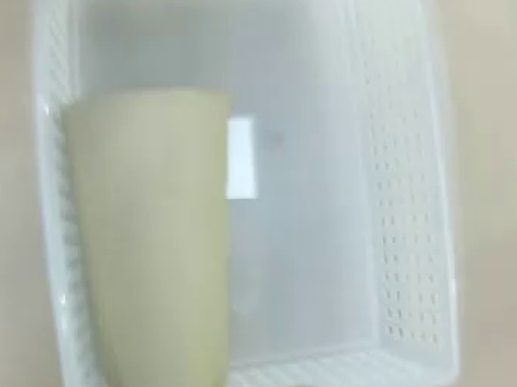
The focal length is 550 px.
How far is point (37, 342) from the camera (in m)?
0.314
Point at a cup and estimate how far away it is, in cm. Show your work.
Pixel: (152, 245)
Edge pixels: (79, 251), (228, 251)
Size in pixels = 228 - 79 = 149 px
True size ≈ 7.3 cm
Depth = focal length × true size / size in pixels = 550 × 7.3 / 149 = 26.9 cm
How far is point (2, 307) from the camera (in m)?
0.309
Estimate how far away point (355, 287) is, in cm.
36.0
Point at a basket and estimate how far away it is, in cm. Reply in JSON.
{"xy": [417, 164], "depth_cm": 30.9}
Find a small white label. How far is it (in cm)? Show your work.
Pixel: (244, 157)
Edge pixels: (242, 116), (242, 199)
Size in pixels = 199 - 116 = 83 px
True size ≈ 5.5 cm
Depth = focal length × true size / size in pixels = 550 × 5.5 / 83 = 36.4 cm
